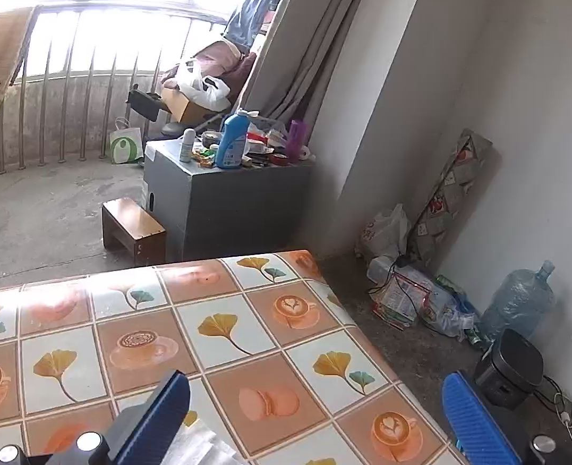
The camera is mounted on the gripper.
In terms of depth, which comes first from the camera: pixel <425, 196> or the wooden stool? Not visible? Then just say "missing".
Answer:
the wooden stool
Give a pixel on a grey cabinet, and its distance along the optical axis in millimetres. Not visible? Then just say "missing".
Answer:
<228, 195>, 1047 mm
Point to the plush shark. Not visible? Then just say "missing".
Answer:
missing
Give a pixel on the patterned table, and its distance along the optical axis in millimetres. Not visible? Then just say "missing".
Answer:
<259, 334>, 363 mm
Depth reading at pixel <54, 327> (millimetres)?
Answer:
284 mm
